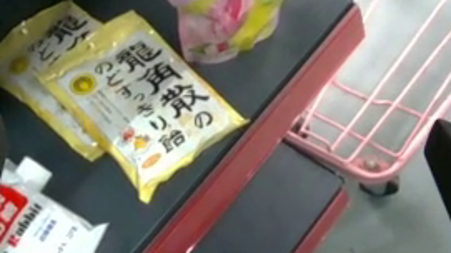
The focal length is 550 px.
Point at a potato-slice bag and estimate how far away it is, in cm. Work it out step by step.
Location: (148, 109)
Edge pixels: (95, 137), (184, 63)
Span in the image = sqrt((184 - 95)^2 + (137 - 63)^2) = 116 px
True span ≈ 11.9 cm
Depth = focal length * true span / span in the image = 550 * 11.9 / 116 = 56.4 cm
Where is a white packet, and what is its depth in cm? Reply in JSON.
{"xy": [44, 240], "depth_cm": 48.0}
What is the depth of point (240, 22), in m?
0.554
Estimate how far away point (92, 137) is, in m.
0.538
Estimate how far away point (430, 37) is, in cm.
114.5
